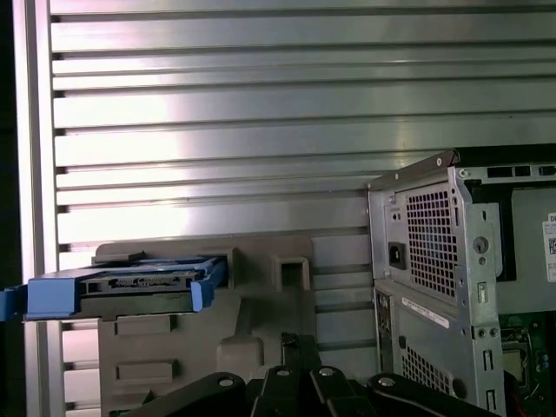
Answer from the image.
In this photo, of the spot at 285,268 and the disk at pixel 131,281, the more distant one is the spot at 285,268.
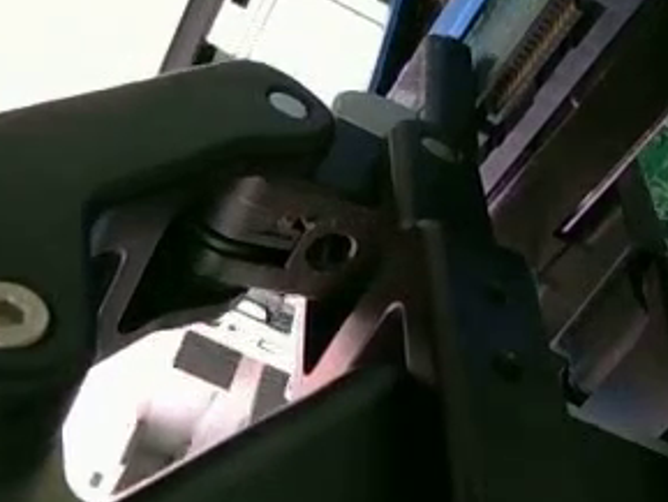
In this photo, of the spot at 632,121 and the spot at 158,116, the more distant one is the spot at 632,121.
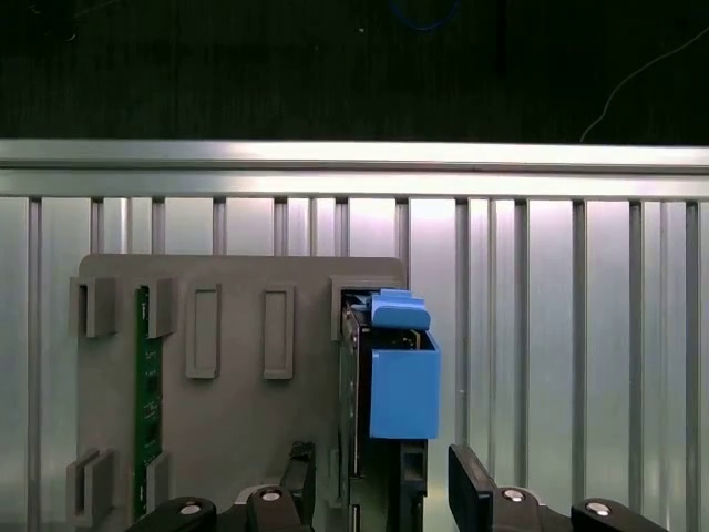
In this photo, of the disk at pixel 401,382 and the fixture plate at pixel 239,433, the more distant one is the fixture plate.
